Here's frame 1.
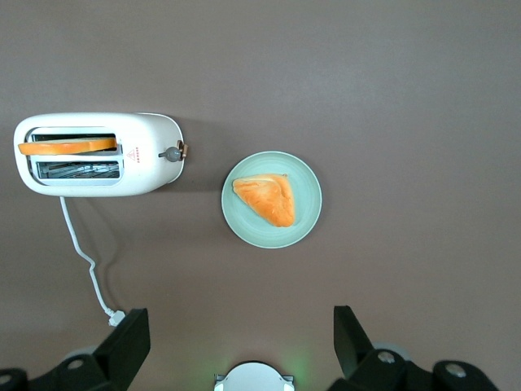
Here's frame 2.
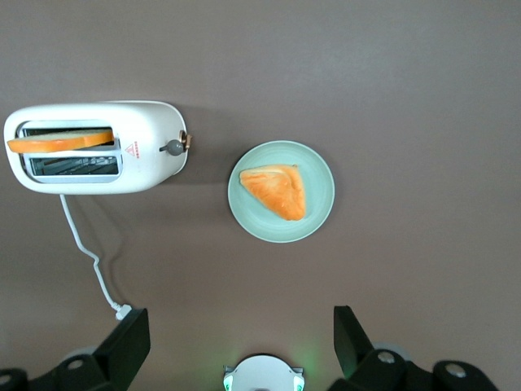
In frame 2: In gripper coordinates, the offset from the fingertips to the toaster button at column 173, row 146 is 12.5 cm left, 8.7 cm up and 31.6 cm forward.
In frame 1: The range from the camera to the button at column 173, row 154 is 49.5 cm.
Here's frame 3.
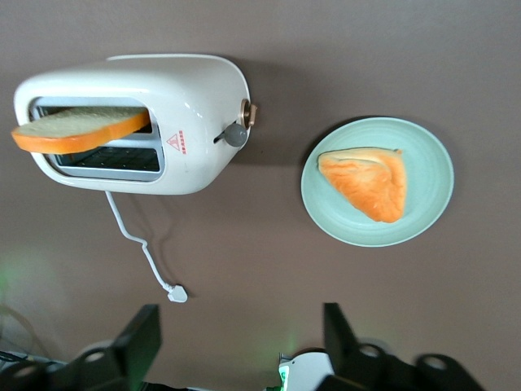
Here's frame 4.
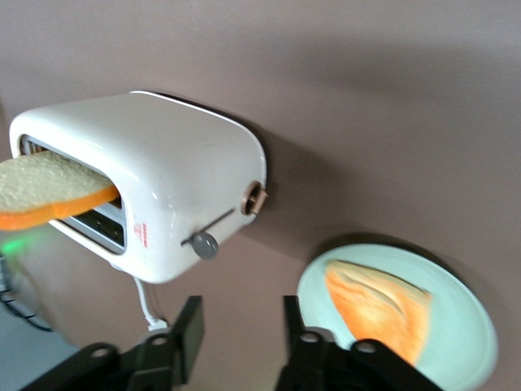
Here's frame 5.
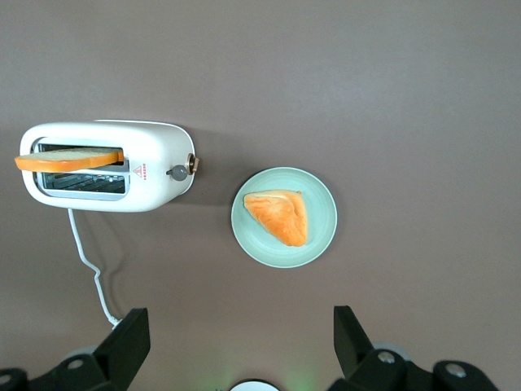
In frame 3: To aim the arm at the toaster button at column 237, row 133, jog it 1.8 cm left and 9.5 cm up.
